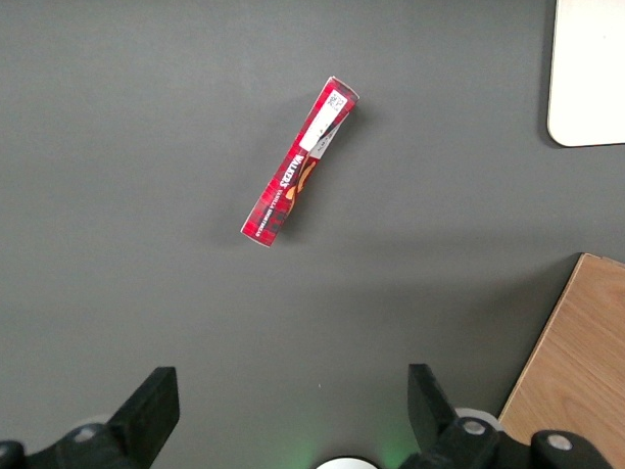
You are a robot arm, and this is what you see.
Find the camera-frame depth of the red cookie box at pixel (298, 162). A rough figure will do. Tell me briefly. Roughly 18 inches from the viewpoint.
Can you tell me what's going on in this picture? A slim red package lies on a grey surface, with a wooden object and a white object at the right and black gripper parts along the bottom edge.
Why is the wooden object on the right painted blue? It isn't blue; it's light brown.
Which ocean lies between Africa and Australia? The Indian Ocean
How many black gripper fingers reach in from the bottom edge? Two
